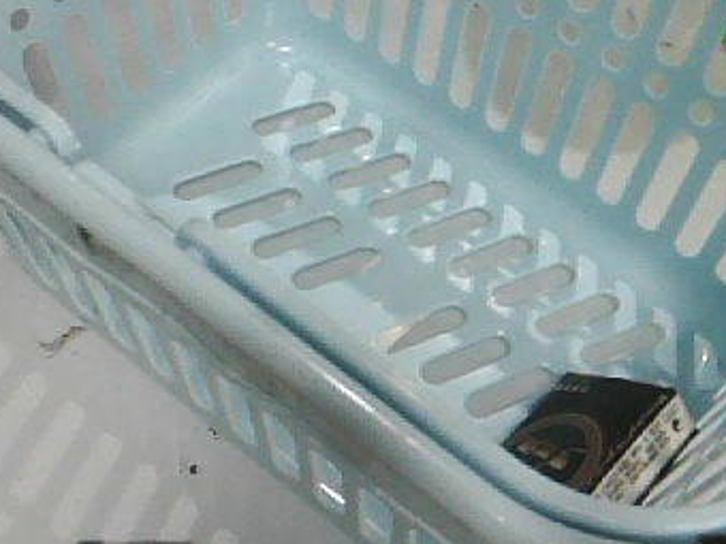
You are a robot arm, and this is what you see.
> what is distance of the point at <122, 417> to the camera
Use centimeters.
~39.6cm
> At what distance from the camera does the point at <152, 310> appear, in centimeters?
~22.7cm
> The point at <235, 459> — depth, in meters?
~0.389m
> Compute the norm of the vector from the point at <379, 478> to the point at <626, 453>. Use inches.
~6.1in
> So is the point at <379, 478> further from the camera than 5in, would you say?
yes
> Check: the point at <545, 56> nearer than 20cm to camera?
no
